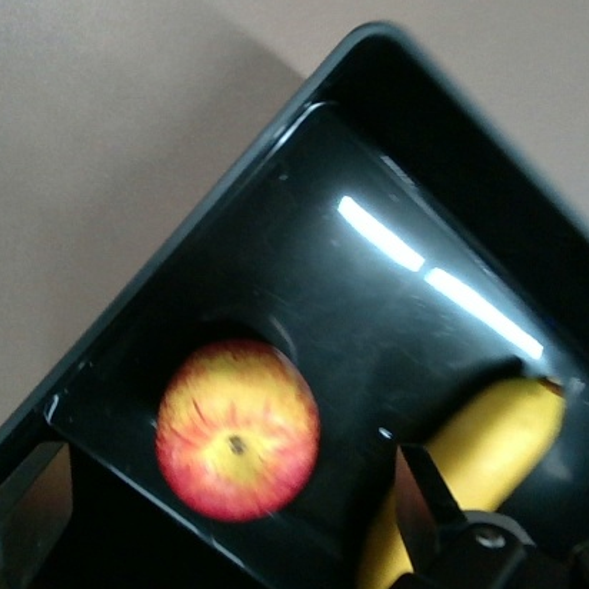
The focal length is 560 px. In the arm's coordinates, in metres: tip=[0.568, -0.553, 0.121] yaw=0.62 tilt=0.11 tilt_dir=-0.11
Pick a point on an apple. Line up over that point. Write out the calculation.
Apple: pixel (239, 421)
Going straight down, the gripper lands at: (229, 396)
Gap right in the picture ≈ 0.004 m
Gap up in the picture ≈ -0.010 m
Picture right, in the arm's axes = (cos(yaw), sin(yaw)) = (cos(0.62), sin(0.62)) = (0.814, 0.581)
Picture up, in the arm's axes = (-sin(yaw), cos(yaw)) = (-0.581, 0.814)
Move = gap right × picture right + gap up × picture up = 0.004 × (0.814, 0.581) + (-0.010) × (-0.581, 0.814) = (0.009, -0.006) m
Goal = tip + move = (0.568, -0.553) + (0.009, -0.006) = (0.577, -0.559) m
Distance to move = √(0.009² + (-0.006)²) = 0.011 m
Lined up before moving (within 0.02 m)? 0.011 < 0.02, so yes
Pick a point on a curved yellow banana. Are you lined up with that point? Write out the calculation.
Curved yellow banana: pixel (502, 432)
Going straight down, the gripper lands at: (229, 396)
Gap right in the picture ≈ 0.132 m
Gap up in the picture ≈ -0.038 m
Picture right, in the arm's axes = (cos(yaw), sin(yaw)) = (cos(0.62), sin(0.62)) = (0.814, 0.581)
Picture up, in the arm's axes = (-sin(yaw), cos(yaw)) = (-0.581, 0.814)
Move = gap right × picture right + gap up × picture up = 0.132 × (0.814, 0.581) + (-0.038) × (-0.581, 0.814) = (0.130, 0.046) m
Goal = tip + move = (0.568, -0.553) + (0.130, 0.046) = (0.698, -0.507) m
Distance to move = √(0.130² + 0.046²) = 0.138 m
Lined up (within 0.02 m)? 0.138 ≥ 0.02, so no
